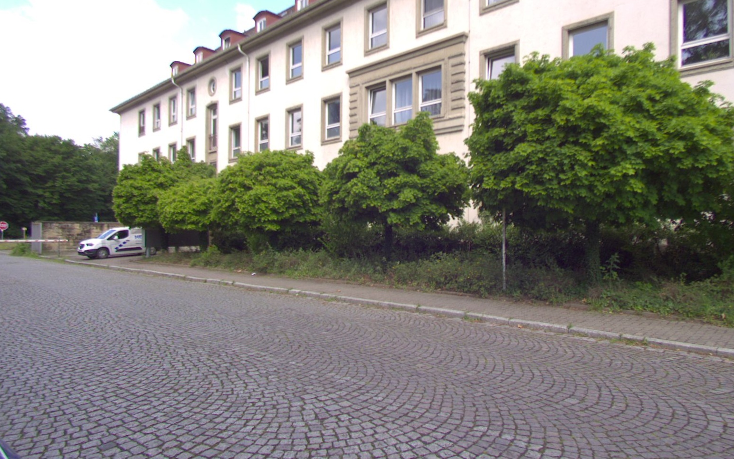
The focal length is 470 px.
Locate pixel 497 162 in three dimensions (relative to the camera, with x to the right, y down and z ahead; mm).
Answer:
(2536, -1264, 9104)

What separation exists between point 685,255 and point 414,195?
693 centimetres

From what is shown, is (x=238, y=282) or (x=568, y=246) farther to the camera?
(x=238, y=282)

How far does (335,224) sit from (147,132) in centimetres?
2820

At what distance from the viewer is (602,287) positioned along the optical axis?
383 inches

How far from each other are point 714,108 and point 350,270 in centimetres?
964

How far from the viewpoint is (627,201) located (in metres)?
8.13

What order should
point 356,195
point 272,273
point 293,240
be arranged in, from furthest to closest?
point 293,240, point 272,273, point 356,195

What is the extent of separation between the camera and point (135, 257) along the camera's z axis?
99.6ft

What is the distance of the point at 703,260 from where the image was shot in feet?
32.3

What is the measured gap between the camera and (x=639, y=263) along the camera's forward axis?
12.6m

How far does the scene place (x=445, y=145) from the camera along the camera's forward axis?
17.7m

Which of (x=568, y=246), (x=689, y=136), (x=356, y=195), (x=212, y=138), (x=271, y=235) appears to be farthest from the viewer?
(x=212, y=138)

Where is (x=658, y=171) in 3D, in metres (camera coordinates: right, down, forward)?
(4.87, -0.95, 7.77)

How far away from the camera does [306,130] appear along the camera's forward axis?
78.1 feet

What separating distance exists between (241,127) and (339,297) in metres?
19.4

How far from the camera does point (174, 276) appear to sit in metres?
18.3

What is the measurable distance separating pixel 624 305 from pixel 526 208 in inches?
105

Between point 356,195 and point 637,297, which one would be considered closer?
point 637,297

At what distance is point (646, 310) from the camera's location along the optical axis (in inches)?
327

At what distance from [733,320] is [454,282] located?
5.38 meters

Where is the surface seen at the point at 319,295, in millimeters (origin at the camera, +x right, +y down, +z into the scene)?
(-1203, 1610, 12018)

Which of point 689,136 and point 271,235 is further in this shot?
point 271,235
